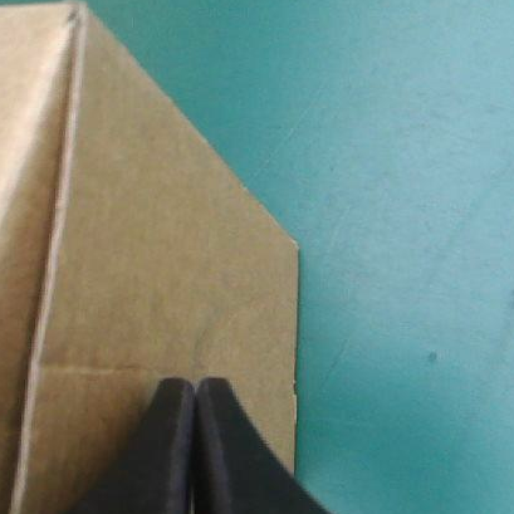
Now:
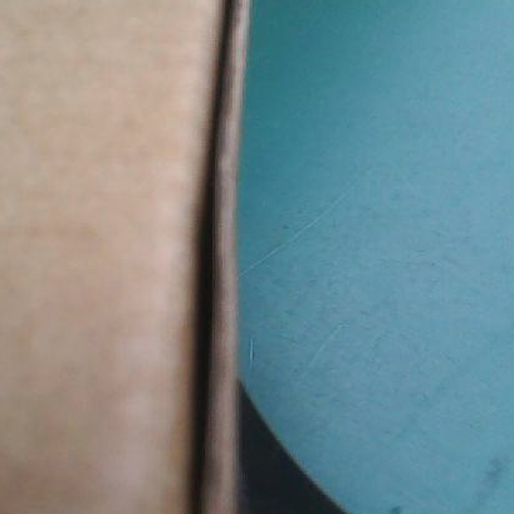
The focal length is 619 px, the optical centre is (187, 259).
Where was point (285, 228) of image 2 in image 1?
[278, 128]
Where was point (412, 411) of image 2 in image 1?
[430, 266]
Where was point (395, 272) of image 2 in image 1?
[389, 142]
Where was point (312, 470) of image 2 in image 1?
[350, 340]
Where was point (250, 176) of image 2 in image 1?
[234, 88]
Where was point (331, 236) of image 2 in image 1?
[322, 125]
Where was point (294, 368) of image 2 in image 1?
[315, 256]
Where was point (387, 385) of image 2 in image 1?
[402, 248]
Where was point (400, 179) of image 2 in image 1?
[375, 49]
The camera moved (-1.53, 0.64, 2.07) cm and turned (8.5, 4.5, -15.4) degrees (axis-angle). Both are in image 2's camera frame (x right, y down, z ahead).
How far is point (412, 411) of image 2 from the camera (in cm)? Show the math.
In image 1: (430, 266)
Lens distortion: small
Corrected for the turn = (430, 266) rotated by (-8.5, -4.5, 15.4) degrees = (358, 414)
Parallax in x = 358 − 412 = -54 px
Pixels from centre = 358 − 187 = 171 px
Depth = (focal length × move right − pixels from centre × move ahead) ÷ parallax = (619 × (-1.53) − 171 × 2.07) ÷ (-54) = (-947.07 − 353.97) ÷ (-54) = -1301.04 ÷ (-54) = 24.1 cm
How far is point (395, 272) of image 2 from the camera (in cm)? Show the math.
In image 1: (389, 142)
Lens distortion: small
Corrected for the turn = (389, 142) rotated by (-8.5, -4.5, 15.4) degrees = (346, 285)
Parallax in x = 346 − 395 = -49 px
Pixels from centre = 346 − 187 = 159 px
Depth = (focal length × move right − pixels from centre × move ahead) ÷ parallax = (619 × (-1.53) − 159 × 2.07) ÷ (-49) = (-947.07 − 329.13) ÷ (-49) = -1276.2 ÷ (-49) = 26.0 cm
